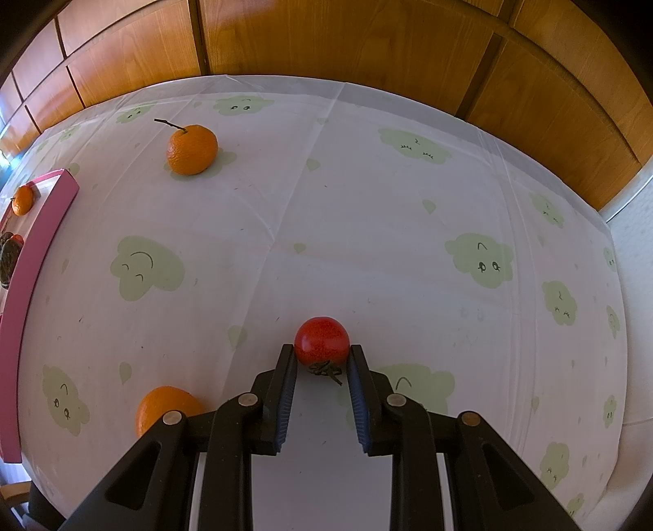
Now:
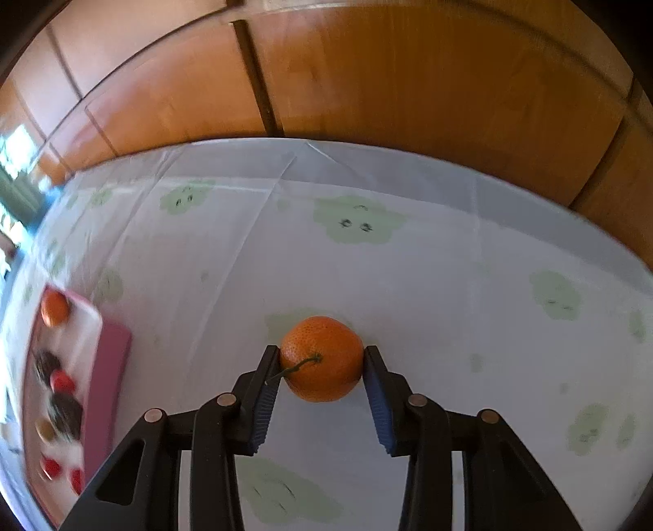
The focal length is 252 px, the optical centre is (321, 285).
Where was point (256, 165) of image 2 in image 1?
[187, 89]
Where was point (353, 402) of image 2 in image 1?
[208, 187]
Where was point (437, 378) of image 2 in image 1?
[275, 171]
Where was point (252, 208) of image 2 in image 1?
[177, 109]
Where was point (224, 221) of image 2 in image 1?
[157, 118]
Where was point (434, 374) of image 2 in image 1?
[273, 169]
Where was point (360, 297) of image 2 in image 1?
[230, 136]
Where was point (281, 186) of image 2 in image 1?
[199, 96]
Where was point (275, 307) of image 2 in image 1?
hidden
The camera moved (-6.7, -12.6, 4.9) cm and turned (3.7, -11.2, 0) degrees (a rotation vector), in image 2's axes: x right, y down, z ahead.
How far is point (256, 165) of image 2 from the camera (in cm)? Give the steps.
Same point in image 1: (187, 89)
Lens distortion: too large to triangulate
Estimated depth ≈ 21.5 cm
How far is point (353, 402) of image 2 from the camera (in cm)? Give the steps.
Same point in image 1: (208, 187)
Lens distortion: too large to triangulate
Estimated depth ≈ 12.9 cm
